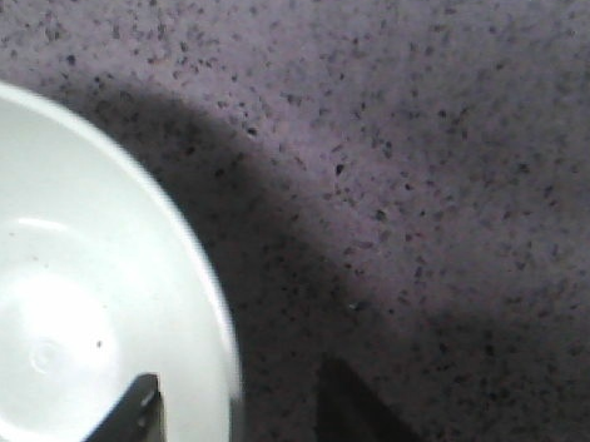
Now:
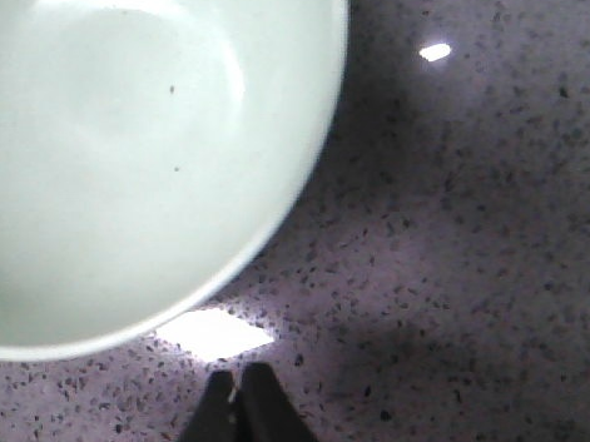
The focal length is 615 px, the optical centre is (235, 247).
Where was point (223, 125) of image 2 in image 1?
hidden
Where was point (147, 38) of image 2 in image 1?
[68, 297]
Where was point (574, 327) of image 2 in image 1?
out of view
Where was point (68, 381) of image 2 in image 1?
out of view
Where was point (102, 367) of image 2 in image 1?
out of view
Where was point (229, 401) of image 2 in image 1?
on the gripper
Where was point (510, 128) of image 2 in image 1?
[437, 390]
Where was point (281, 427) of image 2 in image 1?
on the gripper
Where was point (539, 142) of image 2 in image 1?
[467, 404]
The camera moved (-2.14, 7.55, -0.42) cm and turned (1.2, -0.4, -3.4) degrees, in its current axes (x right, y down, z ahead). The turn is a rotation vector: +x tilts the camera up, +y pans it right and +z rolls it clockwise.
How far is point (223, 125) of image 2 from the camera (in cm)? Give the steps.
In image 1: hidden, so can't triangulate
Depth by eye ≈ 17.3 cm
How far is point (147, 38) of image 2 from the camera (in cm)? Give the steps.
In image 1: (68, 297)
Lens distortion: small
With the camera's turn undone = (68, 297) rotated by (-1.2, 0.4, 3.4) degrees = (69, 300)
Parallax in y = 300 − 38 = 262 px
Pixels from centre = 300 − 247 = 53 px
Depth = (focal length × move down − pixels from centre × move ahead) ÷ parallax = (615 × 7.55 − 53 × (-0.42)) ÷ 262 = (4643.25 − (-22.26)) ÷ 262 = 4665.51 ÷ 262 = 17.8 cm
